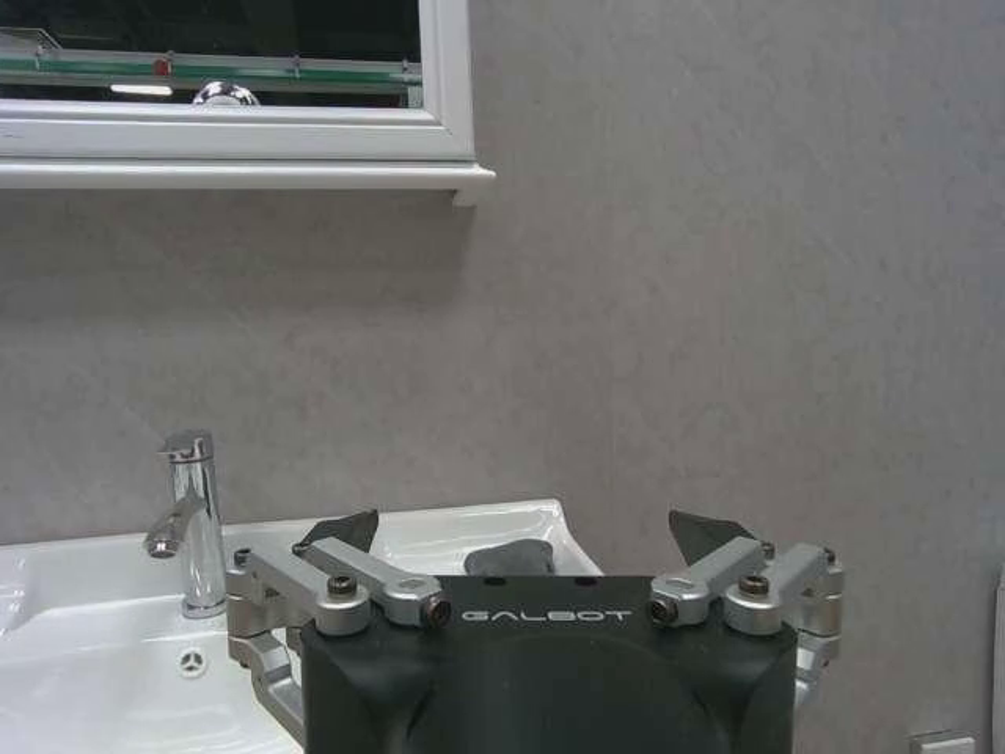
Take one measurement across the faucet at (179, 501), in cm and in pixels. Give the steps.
Physical size ≈ 19.6 cm
Edges: (173, 435), (191, 618)
Apparent size = √((191 − 173)² + (618 − 435)²) = 184 px
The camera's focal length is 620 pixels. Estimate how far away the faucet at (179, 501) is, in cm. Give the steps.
Depth = focal length × physical size / apparent size = 620 × 19.6 / 184 = 66.0 cm
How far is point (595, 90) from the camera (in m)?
0.754
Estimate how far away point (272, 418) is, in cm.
71.6
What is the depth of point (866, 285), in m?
0.845
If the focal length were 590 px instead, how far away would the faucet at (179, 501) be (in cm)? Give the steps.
Depth = focal length × physical size / apparent size = 590 × 19.6 / 184 = 62.8 cm
